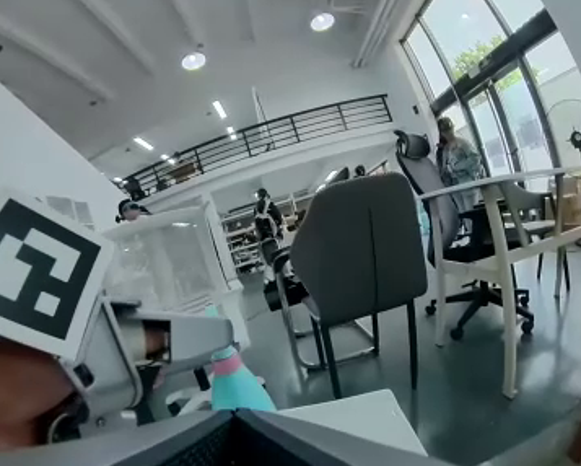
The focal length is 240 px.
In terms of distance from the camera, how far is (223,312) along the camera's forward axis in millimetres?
808

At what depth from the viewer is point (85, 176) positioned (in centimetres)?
273.1

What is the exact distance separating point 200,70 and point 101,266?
6599 millimetres

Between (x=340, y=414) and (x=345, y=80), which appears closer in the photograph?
(x=340, y=414)

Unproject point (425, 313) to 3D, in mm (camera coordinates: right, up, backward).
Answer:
(926, -495, -1552)

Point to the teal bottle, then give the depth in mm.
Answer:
(236, 388), 210 mm

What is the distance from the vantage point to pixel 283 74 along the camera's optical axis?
5474 mm

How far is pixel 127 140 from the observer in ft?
17.396

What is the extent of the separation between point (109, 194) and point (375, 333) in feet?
13.121

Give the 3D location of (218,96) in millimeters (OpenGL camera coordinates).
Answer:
(-1533, 3267, -5511)

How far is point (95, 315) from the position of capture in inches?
3.30

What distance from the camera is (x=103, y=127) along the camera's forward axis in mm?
4963

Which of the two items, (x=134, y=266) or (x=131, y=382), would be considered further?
(x=134, y=266)

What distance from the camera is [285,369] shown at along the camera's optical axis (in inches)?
47.93

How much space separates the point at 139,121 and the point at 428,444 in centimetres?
705.9

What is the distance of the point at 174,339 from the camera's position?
132 mm

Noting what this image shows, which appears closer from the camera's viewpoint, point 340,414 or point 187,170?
point 340,414

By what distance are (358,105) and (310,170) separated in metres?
1.854
